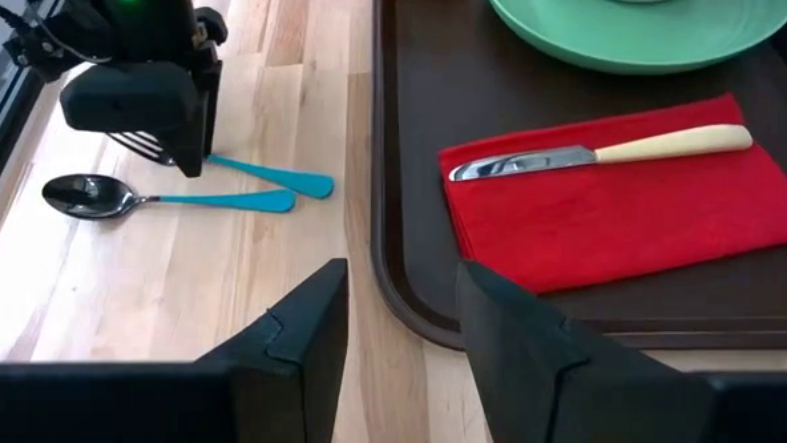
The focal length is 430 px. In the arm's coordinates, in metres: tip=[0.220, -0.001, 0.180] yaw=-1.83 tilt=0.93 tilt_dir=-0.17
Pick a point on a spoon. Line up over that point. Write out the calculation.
Spoon: pixel (93, 197)
Where the gripper would land: (425, 399)
Error right in the image ≈ -0.248 m
Error up in the image ≈ 0.148 m
Image right, in the arm's axes = (cos(yaw), sin(yaw)) = (cos(-1.83), sin(-1.83)) = (-0.256, -0.967)
Image up, in the arm's axes = (-sin(yaw), cos(yaw)) = (0.967, -0.256)
Move = error right × image right + error up × image up = -0.248 × (-0.256, -0.967) + 0.148 × (0.967, -0.256) = (0.207, 0.202) m
Goal = tip + move = (0.220, -0.001) + (0.207, 0.202) = (0.427, 0.201) m
Distance to move = √(0.207² + 0.202²) = 0.289 m
Lined up already (within 0.02 m)? 0.289 ≥ 0.02, so no
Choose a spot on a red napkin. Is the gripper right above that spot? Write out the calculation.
Red napkin: pixel (593, 224)
Where the gripper would land: (425, 399)
Error right in the image ≈ 0.121 m
Error up in the image ≈ 0.105 m
Image right, in the arm's axes = (cos(yaw), sin(yaw)) = (cos(-1.83), sin(-1.83)) = (-0.256, -0.967)
Image up, in the arm's axes = (-sin(yaw), cos(yaw)) = (0.967, -0.256)
Move = error right × image right + error up × image up = 0.121 × (-0.256, -0.967) + 0.105 × (0.967, -0.256) = (0.071, -0.144) m
Goal = tip + move = (0.220, -0.001) + (0.071, -0.144) = (0.291, -0.145) m
Distance to move = √(0.071² + (-0.144)²) = 0.161 m
Lined up (within 0.02 m)? 0.161 ≥ 0.02, so no
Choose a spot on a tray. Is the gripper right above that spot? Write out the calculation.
Tray: pixel (468, 85)
Where the gripper would land: (425, 399)
Error right in the image ≈ 0.055 m
Error up in the image ≈ 0.244 m
Image right, in the arm's axes = (cos(yaw), sin(yaw)) = (cos(-1.83), sin(-1.83)) = (-0.256, -0.967)
Image up, in the arm's axes = (-sin(yaw), cos(yaw)) = (0.967, -0.256)
Move = error right × image right + error up × image up = 0.055 × (-0.256, -0.967) + 0.244 × (0.967, -0.256) = (0.222, -0.116) m
Goal = tip + move = (0.220, -0.001) + (0.222, -0.116) = (0.442, -0.117) m
Distance to move = √(0.222² + (-0.116)²) = 0.250 m
Lined up (within 0.02 m)? 0.250 ≥ 0.02, so no
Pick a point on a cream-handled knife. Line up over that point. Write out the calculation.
Cream-handled knife: pixel (722, 137)
Where the gripper would land: (425, 399)
Error right in the image ≈ 0.224 m
Error up in the image ≈ 0.163 m
Image right, in the arm's axes = (cos(yaw), sin(yaw)) = (cos(-1.83), sin(-1.83)) = (-0.256, -0.967)
Image up, in the arm's axes = (-sin(yaw), cos(yaw)) = (0.967, -0.256)
Move = error right × image right + error up × image up = 0.224 × (-0.256, -0.967) + 0.163 × (0.967, -0.256) = (0.100, -0.258) m
Goal = tip + move = (0.220, -0.001) + (0.100, -0.258) = (0.320, -0.259) m
Distance to move = √(0.100² + (-0.258)²) = 0.277 m
Lined up already (within 0.02 m)? 0.277 ≥ 0.02, so no
